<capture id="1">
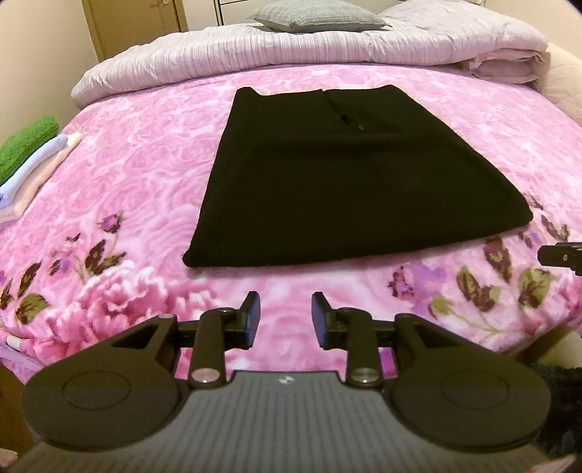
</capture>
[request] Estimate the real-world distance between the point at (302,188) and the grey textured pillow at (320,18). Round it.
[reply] Approx. 0.76m.
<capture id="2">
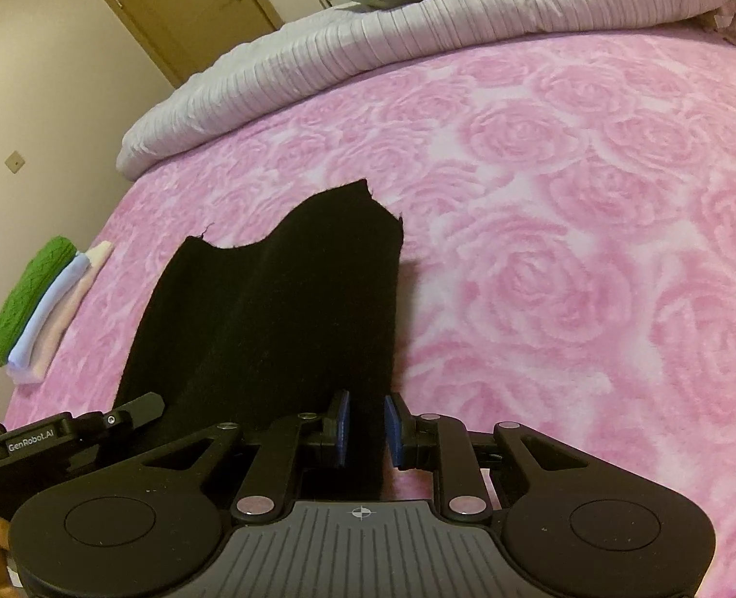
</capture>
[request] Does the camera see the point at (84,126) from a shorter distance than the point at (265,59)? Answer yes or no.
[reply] No.
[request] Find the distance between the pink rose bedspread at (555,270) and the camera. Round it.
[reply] Approx. 0.20m.
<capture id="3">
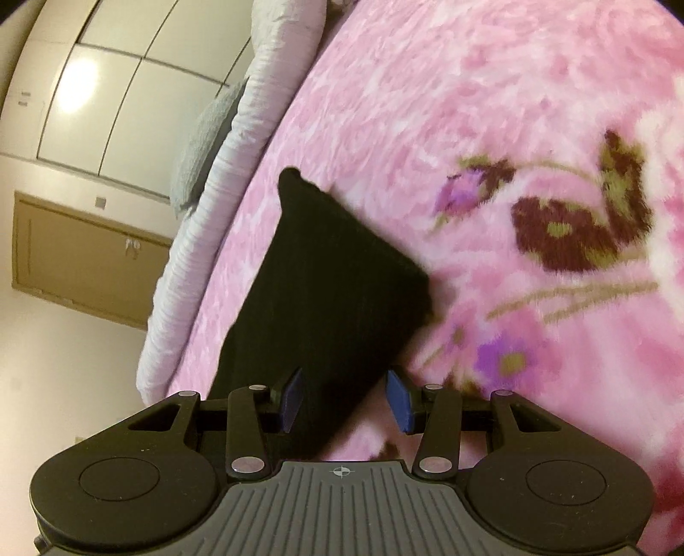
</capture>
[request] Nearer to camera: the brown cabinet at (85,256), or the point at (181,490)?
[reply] The point at (181,490).
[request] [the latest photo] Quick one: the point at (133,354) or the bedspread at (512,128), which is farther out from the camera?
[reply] The point at (133,354).
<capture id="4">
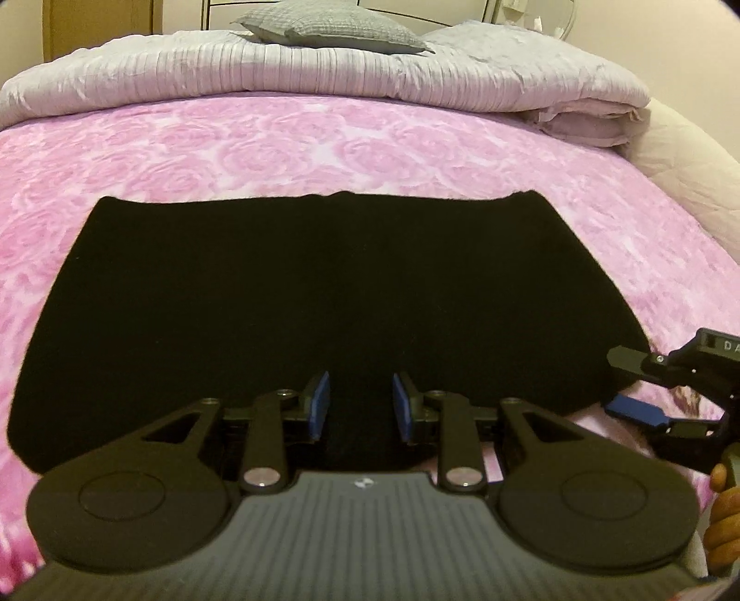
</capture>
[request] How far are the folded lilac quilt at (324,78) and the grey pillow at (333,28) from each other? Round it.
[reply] Approx. 0.15m.
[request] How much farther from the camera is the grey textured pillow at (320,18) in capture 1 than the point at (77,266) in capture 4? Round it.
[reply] 0.51m.
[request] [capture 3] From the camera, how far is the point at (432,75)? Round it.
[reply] Approx. 0.20m.
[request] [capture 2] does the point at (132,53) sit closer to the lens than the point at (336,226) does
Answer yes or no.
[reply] No.
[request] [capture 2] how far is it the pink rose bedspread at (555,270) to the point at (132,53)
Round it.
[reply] Approx. 2.57m.
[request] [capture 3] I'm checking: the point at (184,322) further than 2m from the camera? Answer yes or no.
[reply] No.
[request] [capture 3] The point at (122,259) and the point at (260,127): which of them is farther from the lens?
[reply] The point at (122,259).
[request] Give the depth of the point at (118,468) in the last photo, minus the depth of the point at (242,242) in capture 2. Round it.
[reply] -0.34m.
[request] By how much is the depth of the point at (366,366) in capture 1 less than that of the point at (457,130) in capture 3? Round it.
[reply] 0.10m.
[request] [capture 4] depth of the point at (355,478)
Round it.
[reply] Approx. 0.06m.
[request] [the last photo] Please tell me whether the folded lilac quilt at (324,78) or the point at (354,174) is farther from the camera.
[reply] The folded lilac quilt at (324,78).
